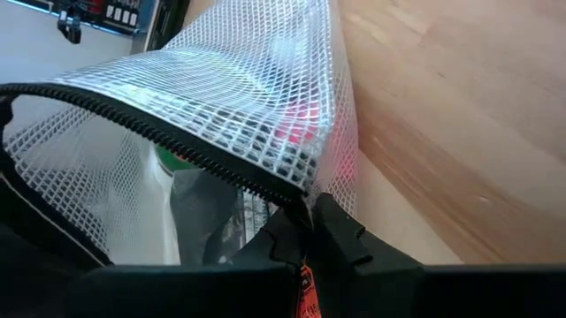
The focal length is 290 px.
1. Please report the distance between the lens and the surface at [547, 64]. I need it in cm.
9.4
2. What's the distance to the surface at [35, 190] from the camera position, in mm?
123
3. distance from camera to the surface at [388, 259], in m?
0.060
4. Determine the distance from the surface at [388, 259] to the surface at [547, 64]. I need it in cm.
9.1
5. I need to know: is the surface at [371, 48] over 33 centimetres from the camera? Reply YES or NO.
NO
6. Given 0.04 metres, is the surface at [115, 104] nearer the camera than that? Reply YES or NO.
NO
